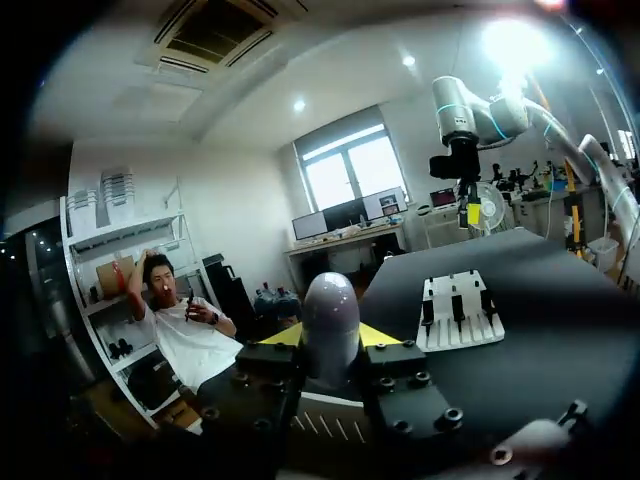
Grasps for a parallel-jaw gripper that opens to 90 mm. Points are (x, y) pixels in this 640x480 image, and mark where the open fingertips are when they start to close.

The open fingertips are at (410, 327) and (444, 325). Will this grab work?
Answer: Yes

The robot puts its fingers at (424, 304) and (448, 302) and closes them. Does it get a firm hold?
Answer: No

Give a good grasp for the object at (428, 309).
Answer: [[417, 319], [439, 317]]

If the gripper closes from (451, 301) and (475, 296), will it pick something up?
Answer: No

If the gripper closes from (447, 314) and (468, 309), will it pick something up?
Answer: Yes

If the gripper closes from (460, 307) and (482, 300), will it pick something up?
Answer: No

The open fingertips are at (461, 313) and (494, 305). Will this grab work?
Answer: No

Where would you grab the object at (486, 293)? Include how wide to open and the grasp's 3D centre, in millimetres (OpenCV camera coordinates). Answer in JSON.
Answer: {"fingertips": [[476, 308], [496, 304]], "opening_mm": 43, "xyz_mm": [294, 116, 302]}

